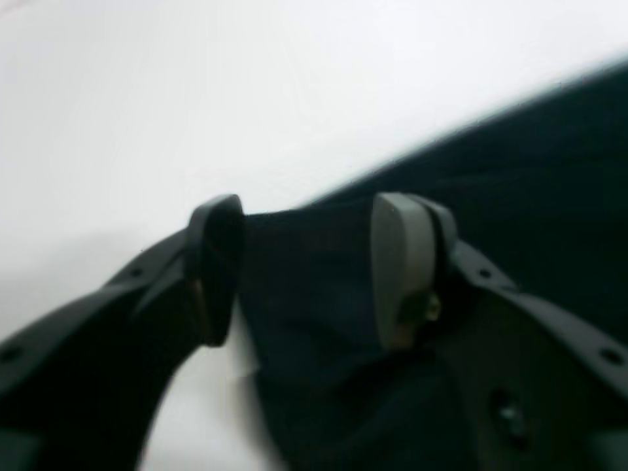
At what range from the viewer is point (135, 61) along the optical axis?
211 millimetres

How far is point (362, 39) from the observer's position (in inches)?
6.99

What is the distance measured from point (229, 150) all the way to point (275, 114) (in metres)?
0.034

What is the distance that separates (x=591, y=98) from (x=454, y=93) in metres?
0.058

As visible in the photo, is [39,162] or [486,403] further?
[39,162]

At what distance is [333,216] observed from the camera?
7.57 inches

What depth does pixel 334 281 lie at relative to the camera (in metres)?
0.196

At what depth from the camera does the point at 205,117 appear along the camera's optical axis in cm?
20.7

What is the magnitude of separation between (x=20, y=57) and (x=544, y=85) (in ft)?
0.970

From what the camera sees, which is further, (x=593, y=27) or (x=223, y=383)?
(x=223, y=383)

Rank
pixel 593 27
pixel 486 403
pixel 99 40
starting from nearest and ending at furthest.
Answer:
pixel 486 403 → pixel 593 27 → pixel 99 40

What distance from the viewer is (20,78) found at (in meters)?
0.222

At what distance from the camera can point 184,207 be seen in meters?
0.216

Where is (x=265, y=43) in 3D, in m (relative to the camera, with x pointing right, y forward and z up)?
(-0.026, 0.191, 0.103)

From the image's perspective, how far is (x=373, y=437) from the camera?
0.195 m

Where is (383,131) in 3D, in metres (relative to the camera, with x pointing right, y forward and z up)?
(0.035, 0.181, 0.053)

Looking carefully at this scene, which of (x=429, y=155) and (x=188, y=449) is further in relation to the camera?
(x=188, y=449)

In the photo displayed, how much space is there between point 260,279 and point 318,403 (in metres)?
0.078

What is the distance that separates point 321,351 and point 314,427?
4.9 cm

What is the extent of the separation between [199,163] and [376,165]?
0.342 ft

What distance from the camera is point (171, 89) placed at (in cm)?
21.0

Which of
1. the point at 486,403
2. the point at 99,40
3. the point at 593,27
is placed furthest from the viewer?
the point at 99,40

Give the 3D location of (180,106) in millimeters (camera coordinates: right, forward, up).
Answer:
(-78, 210, 76)
